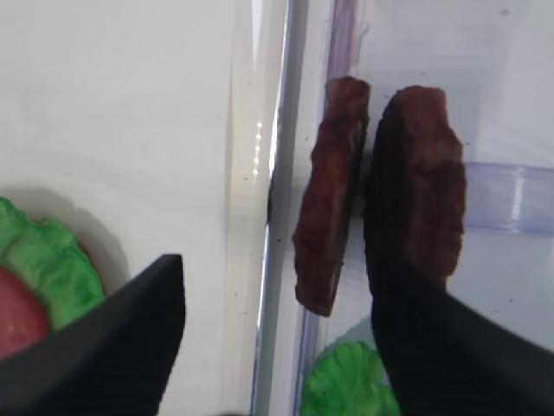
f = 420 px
(1) Would a 4 cm advance of the TCP along its approach vector fall short of the loose green leaf at 346,381?
A) Yes B) No
Solution: A) Yes
(2) Please state the horizontal and vertical adjustment that aligns the gripper's axis with the loose green leaf at 346,381.
A) right by 3.5 cm and up by 9.8 cm B) right by 3.5 cm and down by 9.8 cm C) left by 3.5 cm and up by 9.8 cm D) left by 3.5 cm and down by 9.8 cm
Solution: B) right by 3.5 cm and down by 9.8 cm
